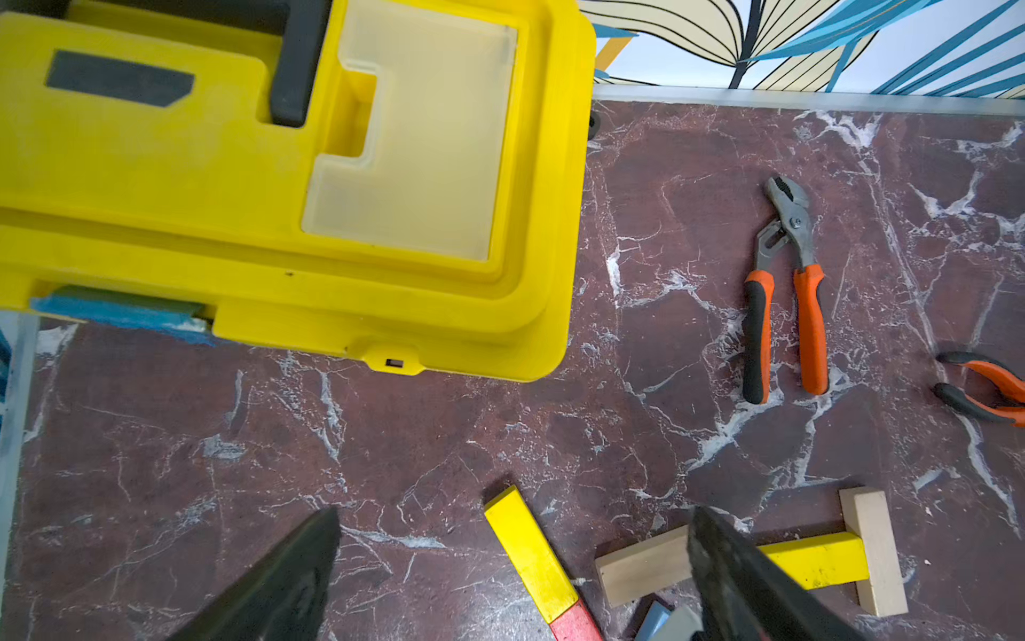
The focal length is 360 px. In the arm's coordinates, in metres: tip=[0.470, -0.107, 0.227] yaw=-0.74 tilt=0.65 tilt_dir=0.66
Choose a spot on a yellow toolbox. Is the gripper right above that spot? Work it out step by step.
Yellow toolbox: at (222, 193)
Where the gripper would land: (480, 431)
Error right in the picture ≈ -0.100 m
Error up in the picture ≈ 0.097 m
Picture right, in the arm's axes = (cos(yaw), sin(yaw)) = (cos(-0.74), sin(-0.74)) = (0.738, -0.674)
Picture up, in the arm's axes = (-sin(yaw), cos(yaw)) = (0.674, 0.738)
Move = error right · picture right + error up · picture up = -0.100 · (0.738, -0.674) + 0.097 · (0.674, 0.738) = (-0.008, 0.139) m
Goal = tip + move = (0.470, -0.107) + (-0.008, 0.139) = (0.462, 0.032) m
Length of the move = √((-0.008)² + 0.139²) = 0.139 m
Lined up (within 0.02 m)? 0.139 ≥ 0.02, so no
